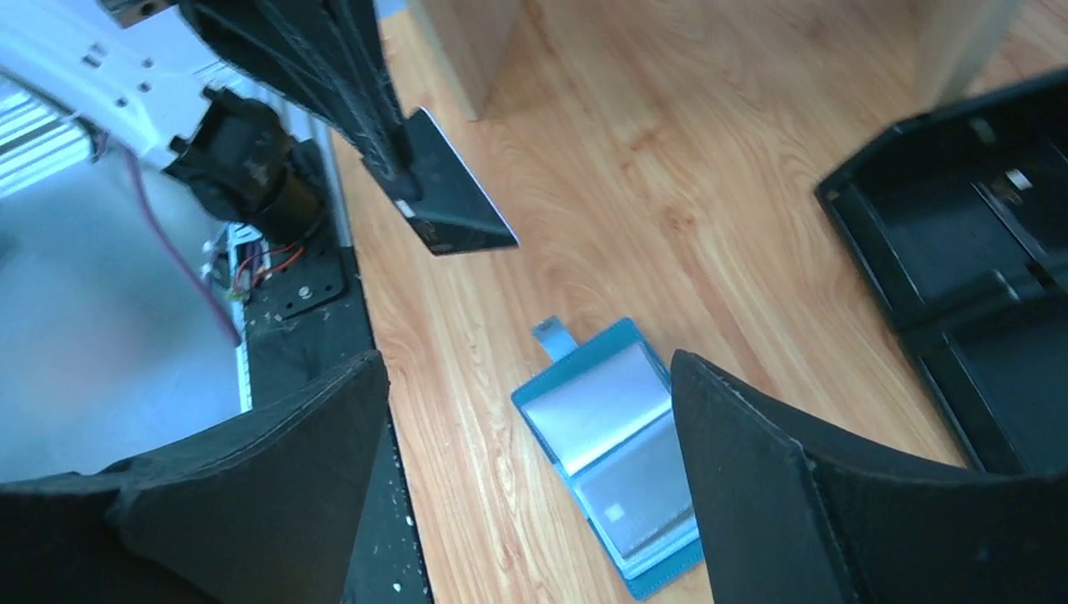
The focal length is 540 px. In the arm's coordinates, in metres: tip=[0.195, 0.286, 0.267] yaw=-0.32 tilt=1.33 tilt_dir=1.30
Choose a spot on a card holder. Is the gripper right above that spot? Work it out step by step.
Card holder: pixel (595, 402)
Going straight down, the gripper lands at: (600, 476)
Gap right in the image ≈ 0.000 m
Gap up in the image ≈ 0.048 m
Image right, in the arm's axes = (cos(yaw), sin(yaw)) = (cos(-0.32), sin(-0.32)) = (0.949, -0.315)
Image up, in the arm's axes = (-sin(yaw), cos(yaw)) = (0.315, 0.949)
Move = gap right · image right + gap up · image up = 0.000 · (0.949, -0.315) + 0.048 · (0.315, 0.949) = (0.015, 0.046) m
Goal = tip + move = (0.195, 0.286) + (0.015, 0.046) = (0.210, 0.332) m
Distance to move = √(0.015² + 0.046²) = 0.048 m
Lined up (within 0.02 m)? 0.048 ≥ 0.02, so no
